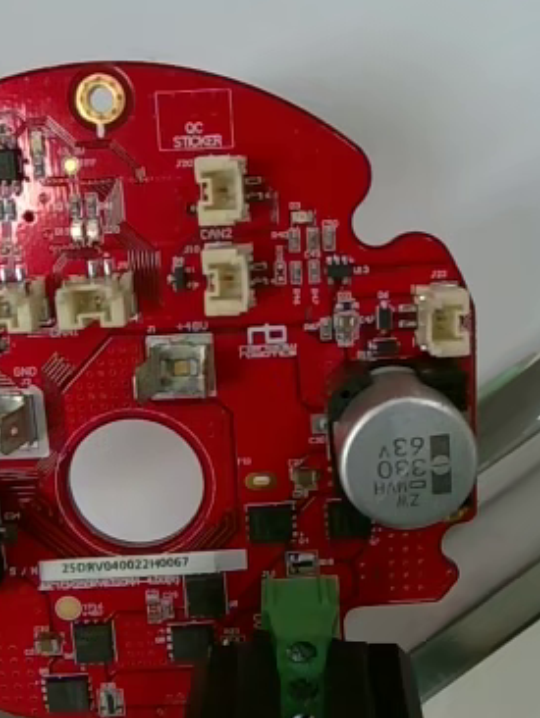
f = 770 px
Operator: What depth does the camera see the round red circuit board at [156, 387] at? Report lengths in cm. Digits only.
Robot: 10.3
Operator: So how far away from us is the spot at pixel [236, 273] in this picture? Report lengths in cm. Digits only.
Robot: 9.9
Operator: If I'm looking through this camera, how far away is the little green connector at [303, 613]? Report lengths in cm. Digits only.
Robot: 10.6
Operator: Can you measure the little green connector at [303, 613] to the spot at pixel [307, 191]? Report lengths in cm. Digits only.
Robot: 5.6
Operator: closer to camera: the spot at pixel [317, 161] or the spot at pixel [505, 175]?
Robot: spot at pixel [317, 161]
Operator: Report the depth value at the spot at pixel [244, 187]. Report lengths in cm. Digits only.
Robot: 9.7
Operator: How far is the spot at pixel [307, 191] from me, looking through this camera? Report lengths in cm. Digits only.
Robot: 9.7
